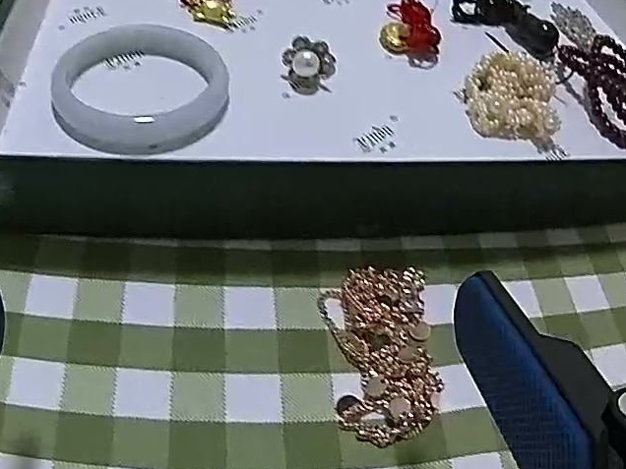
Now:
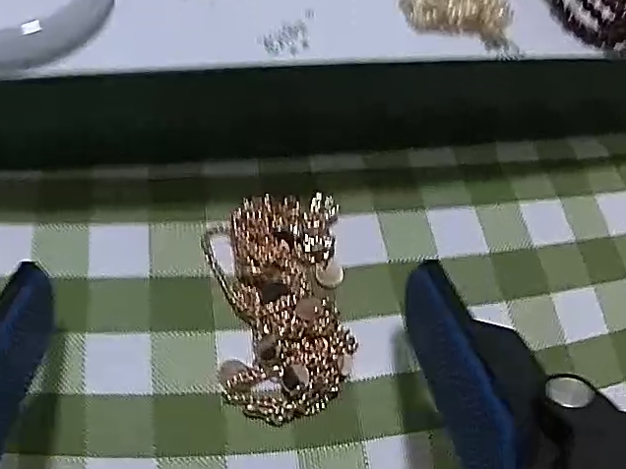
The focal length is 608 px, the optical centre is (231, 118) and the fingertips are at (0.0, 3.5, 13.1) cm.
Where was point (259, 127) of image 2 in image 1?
[359, 212]
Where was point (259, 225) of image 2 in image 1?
[366, 290]
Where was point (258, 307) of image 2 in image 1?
[366, 354]
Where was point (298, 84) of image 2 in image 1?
[390, 177]
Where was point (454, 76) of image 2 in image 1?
[513, 173]
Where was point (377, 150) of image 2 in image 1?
[453, 234]
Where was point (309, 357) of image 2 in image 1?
[408, 392]
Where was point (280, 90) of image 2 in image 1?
[375, 182]
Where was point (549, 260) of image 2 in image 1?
[589, 323]
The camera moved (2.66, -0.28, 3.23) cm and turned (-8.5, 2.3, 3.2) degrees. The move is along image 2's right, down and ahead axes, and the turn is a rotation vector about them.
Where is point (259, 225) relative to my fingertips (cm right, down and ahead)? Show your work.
Match in image 1: (366, 290)
Lens distortion: small
Corrected for the turn = (366, 290) rotated by (8.5, -2.3, -3.2) degrees = (344, 188)
Shift in x = 344 - 259 = 85 px
Pixels from centre = 344 - 231 = 113 px
Depth = (focal length · move right - pixels from centre · move ahead) / shift = (608 · 2.66 - 113 · 3.23) / 85 = (1617.28 - 364.99) / 85 = 1252.29 / 85 = 14.7 cm
Right of the camera = (x - centre x) · depth / focal length = (259 - 231) · 14.7 / 608 = 0.7 cm
Down from the camera = (y - centre y) · depth / focal length = (225 - 118) · 14.7 / 608 = 2.6 cm
Offset = (right, down, depth) - fingertips = (0.7, 2.6, 14.7) - (0.0, 3.5, 13.1) = (0.7, -0.9, 1.6) cm
Between the fingers? no
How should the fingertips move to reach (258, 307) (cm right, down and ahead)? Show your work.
Match in image 1: (366, 354)
Lens distortion: too large to triangulate
Estimated depth ≈ 12.7 cm
Right of the camera ≈ 0.6 cm
Down from the camera ≈ 4.1 cm
Offset = (right, down, depth) - fingertips = (0.6, 4.1, 12.7) - (0.0, 3.5, 13.1) = (0.6, 0.6, -0.4) cm
Between the fingers? yes
